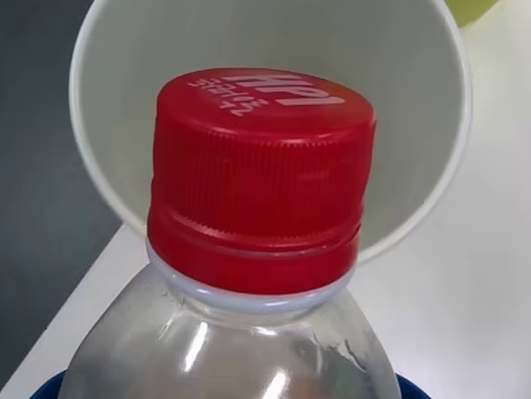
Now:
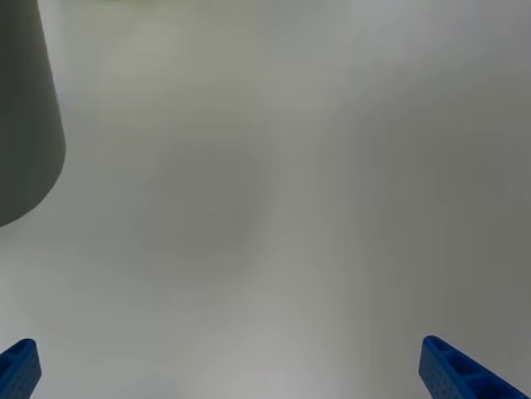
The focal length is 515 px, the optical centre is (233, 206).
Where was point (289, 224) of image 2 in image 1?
[526, 340]
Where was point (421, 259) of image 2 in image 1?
out of view
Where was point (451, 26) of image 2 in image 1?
out of view
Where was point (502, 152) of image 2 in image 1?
out of view
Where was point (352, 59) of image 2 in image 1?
out of view
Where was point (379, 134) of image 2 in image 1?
out of view
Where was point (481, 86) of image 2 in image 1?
out of view
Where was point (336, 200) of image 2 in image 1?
out of view
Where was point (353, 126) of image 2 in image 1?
out of view
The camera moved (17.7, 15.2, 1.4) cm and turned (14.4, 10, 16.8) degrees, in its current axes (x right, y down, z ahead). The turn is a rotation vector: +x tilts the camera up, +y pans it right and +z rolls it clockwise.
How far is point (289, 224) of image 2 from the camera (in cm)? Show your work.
Match in image 1: (526, 340)
Lens distortion: small
Corrected for the turn = (526, 340) rotated by (-14.4, -10, -16.8) degrees = (478, 389)
Shift in x = 478 - 289 = 189 px
Pixels from centre = 478 - 233 = 245 px
Depth = (focal length × move right - pixels from centre × move ahead) / shift = (515 × 17.7 - 245 × 1.4) / 189 = (9115.5 - 343) / 189 = 8772.5 / 189 = 46.4 cm
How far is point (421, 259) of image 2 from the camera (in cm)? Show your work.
Match in image 1: out of view, so can't triangulate
Depth ≈ 45.0 cm
